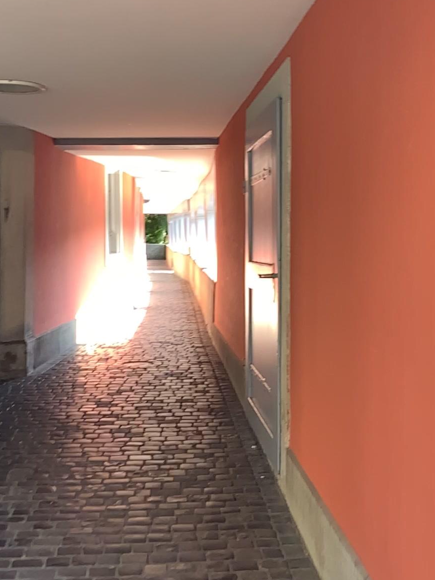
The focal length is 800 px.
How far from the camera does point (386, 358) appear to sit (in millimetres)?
2216

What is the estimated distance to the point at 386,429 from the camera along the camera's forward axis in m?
2.22

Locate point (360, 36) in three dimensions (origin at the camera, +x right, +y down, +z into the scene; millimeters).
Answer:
(437, -773, 2403)

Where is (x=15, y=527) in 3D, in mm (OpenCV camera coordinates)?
(-847, 995, 3400)

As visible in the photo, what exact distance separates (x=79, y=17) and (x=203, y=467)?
2.31 meters

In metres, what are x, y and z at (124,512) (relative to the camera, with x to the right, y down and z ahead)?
(-0.41, 0.98, 3.57)

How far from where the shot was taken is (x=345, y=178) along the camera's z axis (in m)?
2.63

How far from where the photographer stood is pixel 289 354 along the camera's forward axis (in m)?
3.63

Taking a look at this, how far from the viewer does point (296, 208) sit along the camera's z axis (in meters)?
3.37

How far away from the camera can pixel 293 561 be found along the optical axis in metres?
3.10

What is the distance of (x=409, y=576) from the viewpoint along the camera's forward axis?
2000mm

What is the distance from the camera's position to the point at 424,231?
1.90m

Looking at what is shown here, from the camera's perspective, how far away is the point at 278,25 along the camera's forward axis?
3358mm
